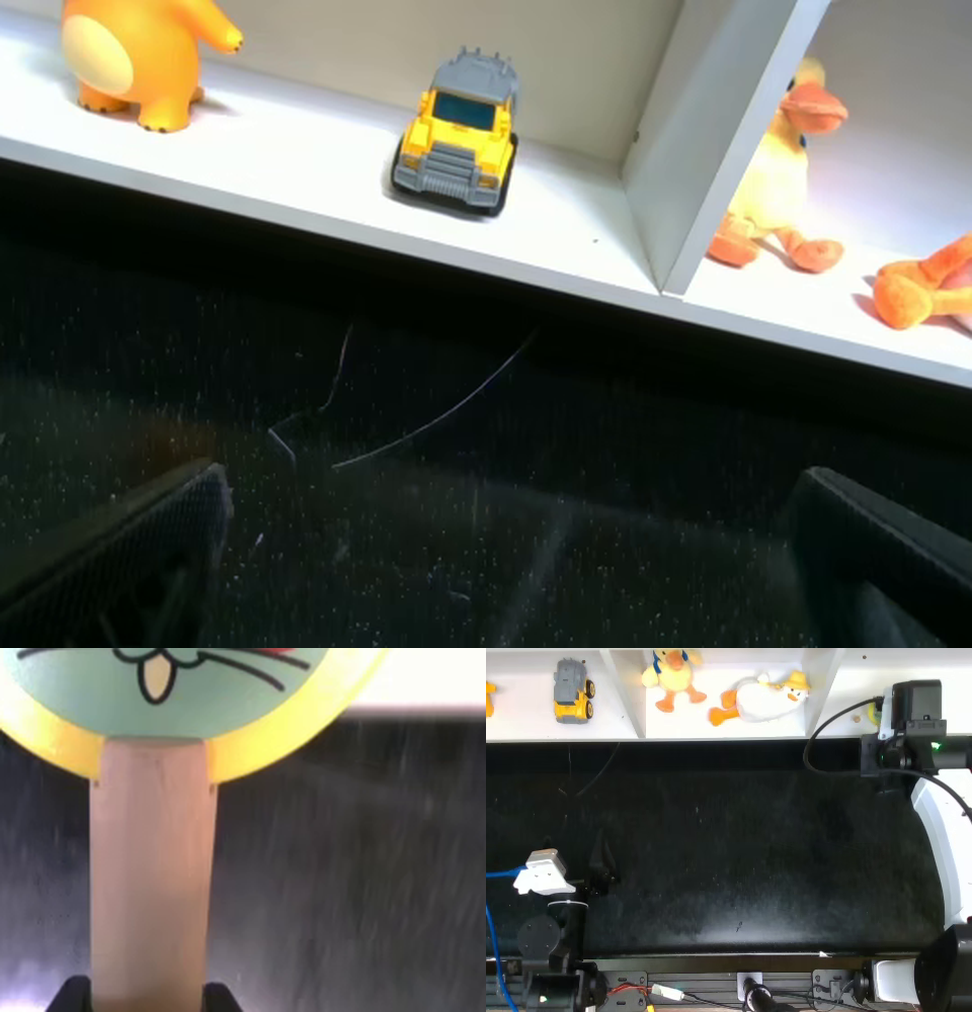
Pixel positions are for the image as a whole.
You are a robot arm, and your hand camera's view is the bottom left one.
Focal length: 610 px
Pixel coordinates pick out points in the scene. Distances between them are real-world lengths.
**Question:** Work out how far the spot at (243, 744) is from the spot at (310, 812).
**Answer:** Approx. 185 millimetres

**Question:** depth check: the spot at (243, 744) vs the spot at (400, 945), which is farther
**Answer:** The spot at (400, 945)

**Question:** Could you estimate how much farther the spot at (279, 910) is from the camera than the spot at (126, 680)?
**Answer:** Approx. 186 millimetres

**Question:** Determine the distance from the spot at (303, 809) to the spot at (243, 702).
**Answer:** Approx. 186 millimetres

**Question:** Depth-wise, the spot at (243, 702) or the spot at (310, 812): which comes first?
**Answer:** The spot at (243, 702)

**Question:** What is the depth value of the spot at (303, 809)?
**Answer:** Approx. 258 millimetres

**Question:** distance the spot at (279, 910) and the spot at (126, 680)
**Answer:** Approx. 195 millimetres

